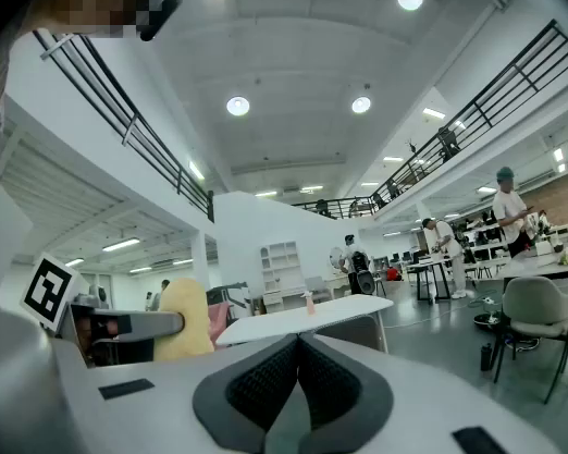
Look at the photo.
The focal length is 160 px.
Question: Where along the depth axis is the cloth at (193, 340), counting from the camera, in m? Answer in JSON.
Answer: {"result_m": 0.174}

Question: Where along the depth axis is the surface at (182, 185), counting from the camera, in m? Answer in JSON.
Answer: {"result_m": 3.354}

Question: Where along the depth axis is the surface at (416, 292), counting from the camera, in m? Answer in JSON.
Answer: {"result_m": 3.220}

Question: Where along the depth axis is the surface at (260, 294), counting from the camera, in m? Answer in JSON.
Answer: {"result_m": 3.933}

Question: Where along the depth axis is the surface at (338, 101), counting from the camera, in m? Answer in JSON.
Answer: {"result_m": 4.771}

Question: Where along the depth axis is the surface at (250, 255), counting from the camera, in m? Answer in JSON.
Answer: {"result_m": 4.276}

